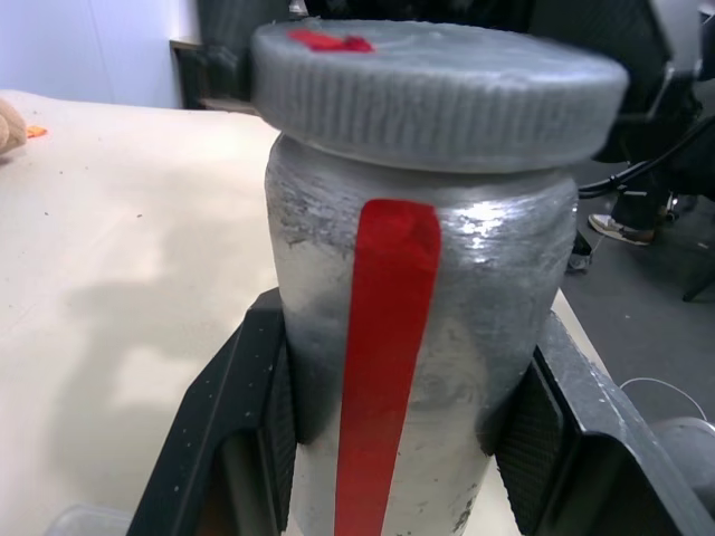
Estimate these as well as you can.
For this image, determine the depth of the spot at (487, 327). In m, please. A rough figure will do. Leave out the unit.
0.06
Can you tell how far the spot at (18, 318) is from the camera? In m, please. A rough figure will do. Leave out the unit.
0.30
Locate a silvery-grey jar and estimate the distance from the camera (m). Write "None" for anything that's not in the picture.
(413, 336), 0.06m
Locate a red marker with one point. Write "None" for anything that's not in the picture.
None
